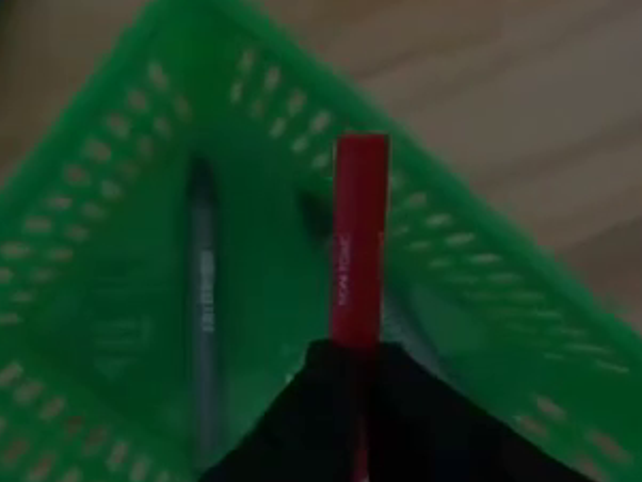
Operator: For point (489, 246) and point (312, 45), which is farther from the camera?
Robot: The more distant is point (312, 45).
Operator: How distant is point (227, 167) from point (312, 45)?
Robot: About 4.2 cm.
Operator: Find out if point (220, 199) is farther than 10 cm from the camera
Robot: Yes
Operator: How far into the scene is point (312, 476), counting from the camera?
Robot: Close to 6.3 cm.
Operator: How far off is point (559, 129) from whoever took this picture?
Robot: Roughly 20.6 cm from the viewpoint.
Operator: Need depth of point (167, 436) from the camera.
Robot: Approximately 19.3 cm.
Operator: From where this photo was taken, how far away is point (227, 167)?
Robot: Estimated at 19.1 cm.
